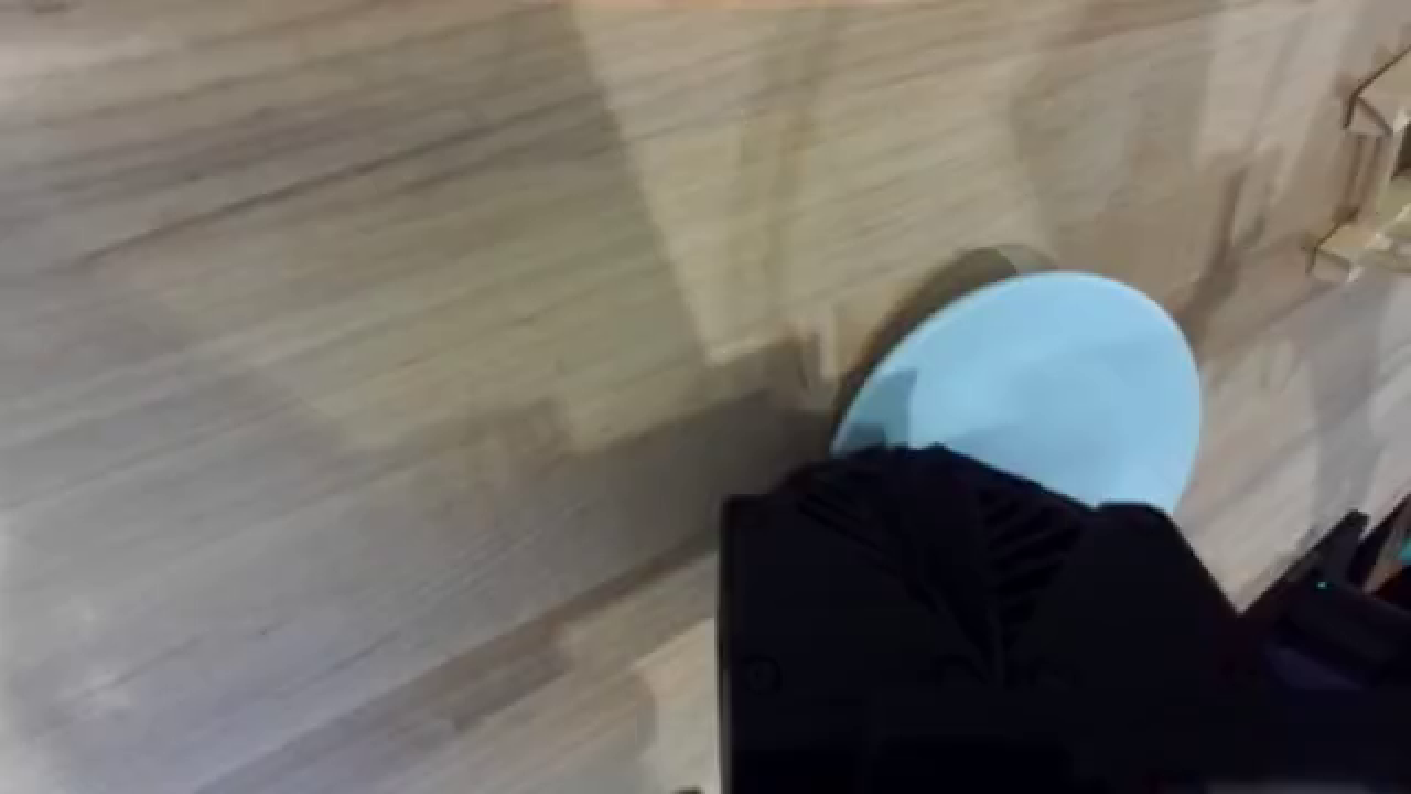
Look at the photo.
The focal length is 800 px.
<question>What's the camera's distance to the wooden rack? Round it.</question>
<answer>35 cm</answer>
